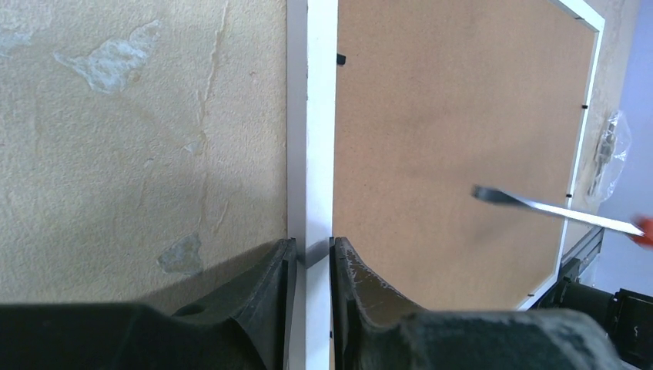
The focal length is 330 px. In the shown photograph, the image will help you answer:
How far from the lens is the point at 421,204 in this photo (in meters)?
0.211

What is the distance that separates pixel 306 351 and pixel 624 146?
2.157 ft

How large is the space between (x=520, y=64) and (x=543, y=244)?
0.809 feet

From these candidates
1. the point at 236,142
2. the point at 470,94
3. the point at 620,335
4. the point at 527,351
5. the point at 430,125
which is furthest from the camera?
the point at 620,335

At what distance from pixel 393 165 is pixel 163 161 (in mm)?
118

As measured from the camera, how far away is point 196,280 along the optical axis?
0.426 feet

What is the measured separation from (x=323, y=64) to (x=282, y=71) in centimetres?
1.7

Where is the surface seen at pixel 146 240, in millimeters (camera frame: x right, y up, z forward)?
(-65, -18, 115)

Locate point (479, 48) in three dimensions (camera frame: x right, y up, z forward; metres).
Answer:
(0.100, 0.094, 0.221)

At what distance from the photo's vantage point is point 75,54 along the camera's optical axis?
94 mm

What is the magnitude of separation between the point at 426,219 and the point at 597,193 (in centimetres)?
49.1

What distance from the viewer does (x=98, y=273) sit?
10.7cm

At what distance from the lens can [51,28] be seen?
0.090m

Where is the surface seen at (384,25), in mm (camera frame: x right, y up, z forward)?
(26, 80, 162)

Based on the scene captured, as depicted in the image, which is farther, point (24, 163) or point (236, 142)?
point (236, 142)

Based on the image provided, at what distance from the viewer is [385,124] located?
17.6 centimetres

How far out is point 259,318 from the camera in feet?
0.252

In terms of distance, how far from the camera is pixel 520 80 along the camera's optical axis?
0.906 ft

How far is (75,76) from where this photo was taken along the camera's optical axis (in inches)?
3.73

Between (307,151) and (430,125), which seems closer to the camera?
(307,151)

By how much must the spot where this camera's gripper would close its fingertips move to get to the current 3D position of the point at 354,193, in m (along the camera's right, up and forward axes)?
(0.020, 0.022, 0.022)

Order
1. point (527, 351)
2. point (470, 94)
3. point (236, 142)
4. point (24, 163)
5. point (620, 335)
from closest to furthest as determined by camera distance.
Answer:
point (527, 351) → point (24, 163) → point (236, 142) → point (470, 94) → point (620, 335)

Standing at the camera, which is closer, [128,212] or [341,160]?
[128,212]

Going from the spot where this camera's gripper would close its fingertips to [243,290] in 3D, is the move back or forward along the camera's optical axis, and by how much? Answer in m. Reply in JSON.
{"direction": "back", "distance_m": 0.063}

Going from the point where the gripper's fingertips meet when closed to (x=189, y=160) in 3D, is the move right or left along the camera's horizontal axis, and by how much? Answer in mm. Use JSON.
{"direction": "left", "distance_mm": 44}

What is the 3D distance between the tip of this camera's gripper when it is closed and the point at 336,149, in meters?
0.045

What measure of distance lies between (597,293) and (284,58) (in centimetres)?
54.4
